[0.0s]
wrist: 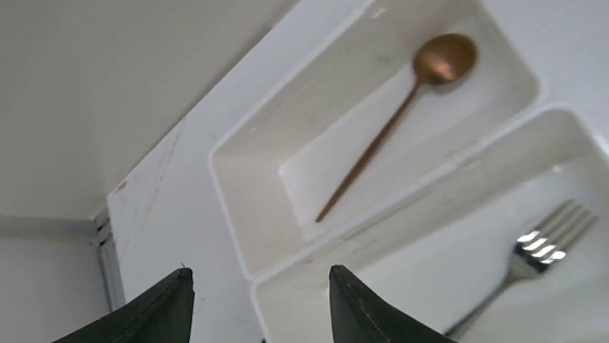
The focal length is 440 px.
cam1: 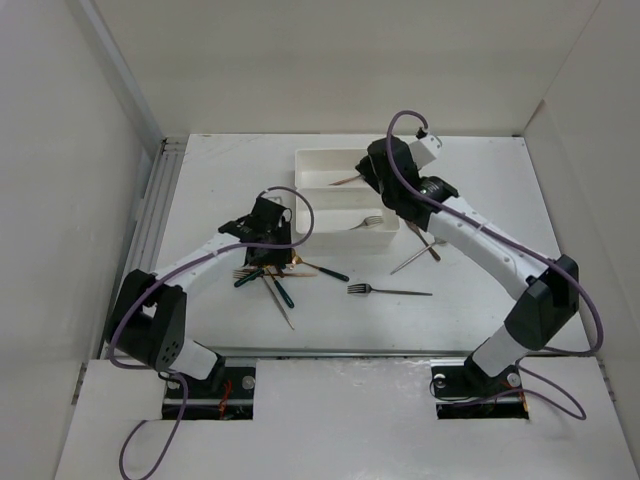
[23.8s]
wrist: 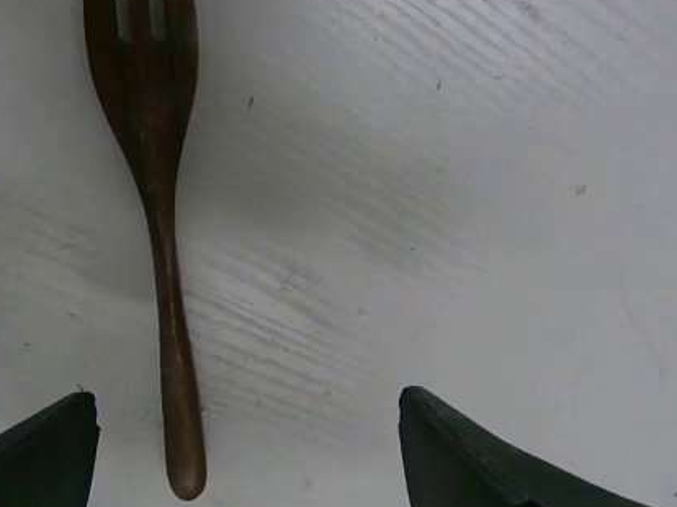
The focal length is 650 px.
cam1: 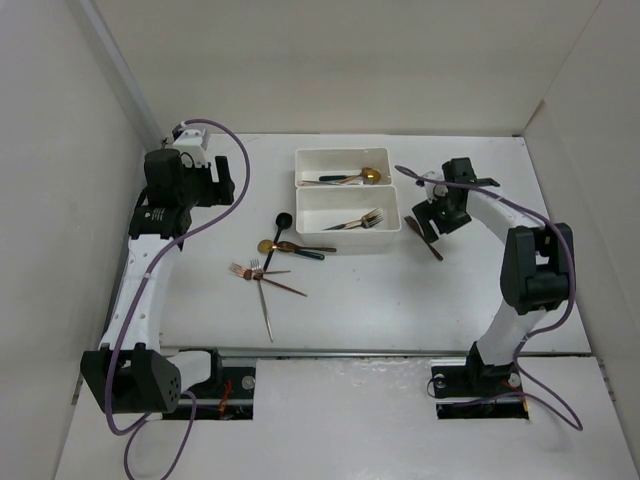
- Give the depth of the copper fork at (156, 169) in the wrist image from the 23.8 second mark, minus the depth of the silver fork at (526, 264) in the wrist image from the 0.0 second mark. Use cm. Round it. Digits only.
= -16
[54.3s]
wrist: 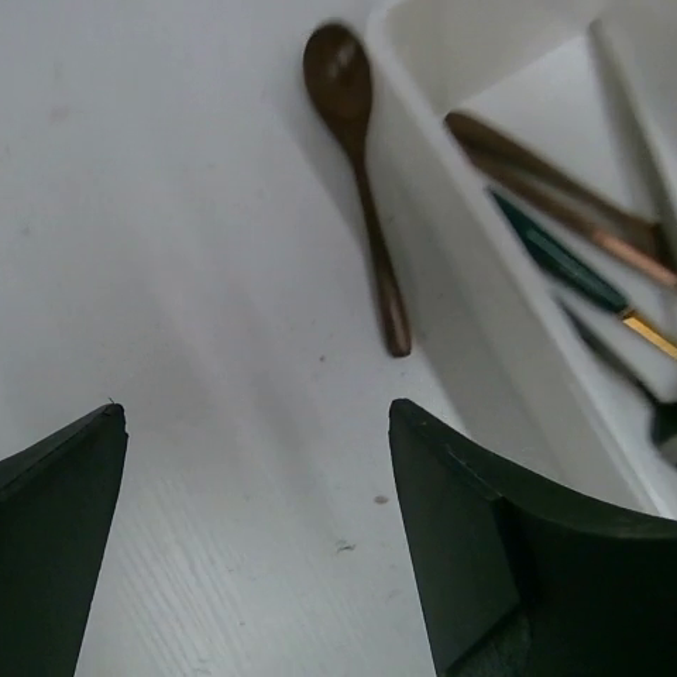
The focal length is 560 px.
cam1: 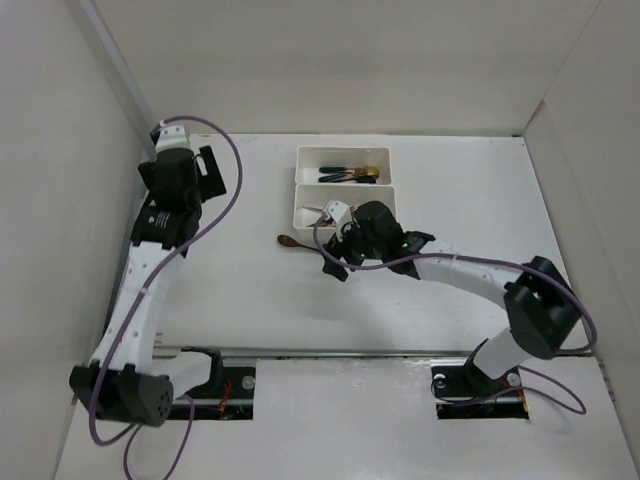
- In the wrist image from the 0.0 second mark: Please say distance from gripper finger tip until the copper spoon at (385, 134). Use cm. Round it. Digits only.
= 29
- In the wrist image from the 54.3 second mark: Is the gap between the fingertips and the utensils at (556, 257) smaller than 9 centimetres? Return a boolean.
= False
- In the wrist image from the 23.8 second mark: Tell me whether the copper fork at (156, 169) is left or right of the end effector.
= left
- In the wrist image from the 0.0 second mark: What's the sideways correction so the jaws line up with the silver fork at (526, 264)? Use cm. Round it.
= 19 right
